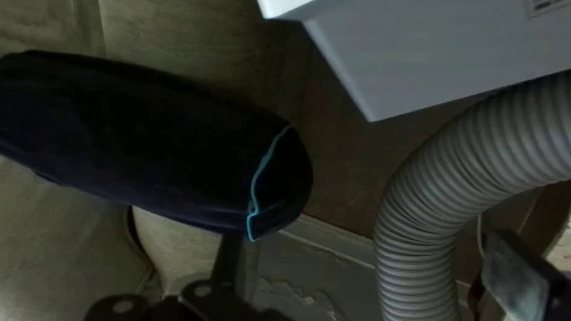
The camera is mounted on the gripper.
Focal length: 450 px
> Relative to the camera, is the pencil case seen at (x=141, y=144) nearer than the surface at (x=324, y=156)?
yes
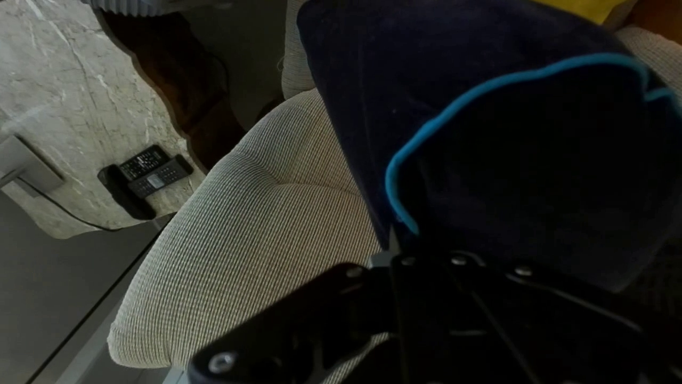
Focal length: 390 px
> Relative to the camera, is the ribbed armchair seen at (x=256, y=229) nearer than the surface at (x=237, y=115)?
yes
